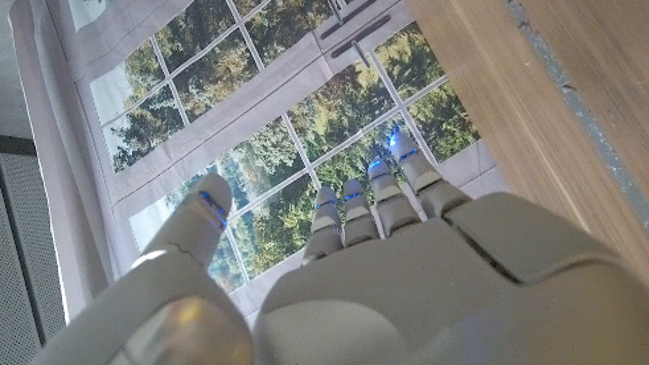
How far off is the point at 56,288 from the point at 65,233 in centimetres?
80.7

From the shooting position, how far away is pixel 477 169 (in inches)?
18.22

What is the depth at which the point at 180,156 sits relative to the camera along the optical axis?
2.100ft

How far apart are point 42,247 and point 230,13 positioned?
1246mm

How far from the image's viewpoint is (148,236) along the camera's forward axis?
64.1cm

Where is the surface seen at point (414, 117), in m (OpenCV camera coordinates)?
(0.158, -0.105, 0.501)

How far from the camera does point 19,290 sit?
1.17 metres

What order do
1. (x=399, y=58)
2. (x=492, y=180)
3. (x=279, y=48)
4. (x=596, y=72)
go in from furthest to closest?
(x=279, y=48), (x=399, y=58), (x=492, y=180), (x=596, y=72)

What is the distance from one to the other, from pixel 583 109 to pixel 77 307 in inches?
34.04

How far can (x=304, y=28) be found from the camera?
575 millimetres

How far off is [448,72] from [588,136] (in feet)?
0.92

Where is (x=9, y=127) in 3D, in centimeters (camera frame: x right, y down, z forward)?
(-126.1, -20.7, 130.7)

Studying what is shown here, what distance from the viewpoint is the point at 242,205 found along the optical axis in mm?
584

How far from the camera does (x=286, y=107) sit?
576 millimetres

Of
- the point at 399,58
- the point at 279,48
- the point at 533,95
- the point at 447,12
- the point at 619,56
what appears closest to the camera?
the point at 619,56

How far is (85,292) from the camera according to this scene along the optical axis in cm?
65.1

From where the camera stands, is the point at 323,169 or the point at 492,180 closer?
the point at 492,180

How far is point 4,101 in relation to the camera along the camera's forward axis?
1.19m

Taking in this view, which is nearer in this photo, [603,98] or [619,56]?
[619,56]

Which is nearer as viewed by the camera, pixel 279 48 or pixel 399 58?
pixel 399 58

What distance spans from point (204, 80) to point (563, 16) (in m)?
0.62

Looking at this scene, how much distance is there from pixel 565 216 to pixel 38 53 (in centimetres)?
112.3

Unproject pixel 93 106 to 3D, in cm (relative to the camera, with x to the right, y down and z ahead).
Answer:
(-53.2, -16.4, 73.2)
